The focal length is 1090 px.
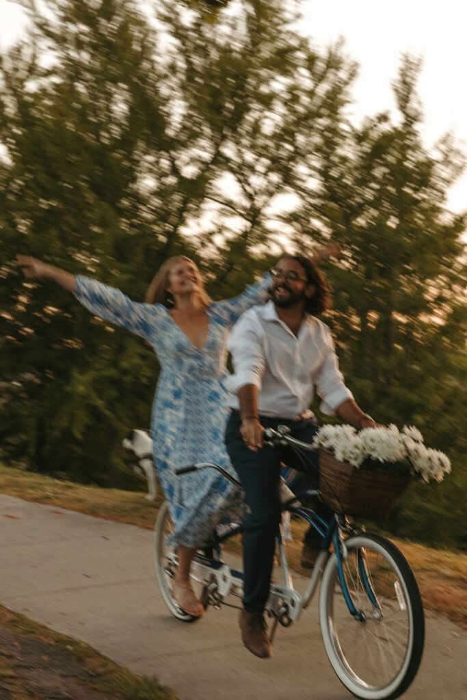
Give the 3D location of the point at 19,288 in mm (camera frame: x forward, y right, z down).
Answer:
(16312, -3217, -930)

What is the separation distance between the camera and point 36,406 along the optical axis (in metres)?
16.1

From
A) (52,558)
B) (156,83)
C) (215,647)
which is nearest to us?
(215,647)

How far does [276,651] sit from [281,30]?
12519 millimetres

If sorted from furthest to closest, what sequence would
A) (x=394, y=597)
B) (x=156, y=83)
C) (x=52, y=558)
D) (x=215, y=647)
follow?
(x=156, y=83), (x=52, y=558), (x=215, y=647), (x=394, y=597)

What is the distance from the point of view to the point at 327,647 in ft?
15.4

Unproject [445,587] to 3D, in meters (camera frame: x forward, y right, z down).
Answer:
(6.47, 1.26, 1.42)

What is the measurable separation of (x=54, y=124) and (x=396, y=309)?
18.6ft

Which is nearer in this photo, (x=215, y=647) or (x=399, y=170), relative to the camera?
(x=215, y=647)

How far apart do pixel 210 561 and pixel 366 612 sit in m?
1.20

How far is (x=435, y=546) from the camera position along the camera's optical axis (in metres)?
14.0

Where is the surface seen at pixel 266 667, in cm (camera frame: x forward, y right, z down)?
(492, 15, 144)

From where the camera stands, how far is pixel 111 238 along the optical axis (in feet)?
49.3

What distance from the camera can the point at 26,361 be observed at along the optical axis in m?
16.2

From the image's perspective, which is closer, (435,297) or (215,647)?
(215,647)

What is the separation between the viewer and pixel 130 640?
17.3 feet

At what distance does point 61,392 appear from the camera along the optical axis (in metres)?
15.9

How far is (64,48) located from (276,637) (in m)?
12.4

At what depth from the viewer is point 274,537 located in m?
4.79

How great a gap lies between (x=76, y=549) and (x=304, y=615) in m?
1.98

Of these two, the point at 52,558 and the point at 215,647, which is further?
the point at 52,558

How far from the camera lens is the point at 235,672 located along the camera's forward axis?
15.9 feet

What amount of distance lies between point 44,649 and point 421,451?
80.0 inches
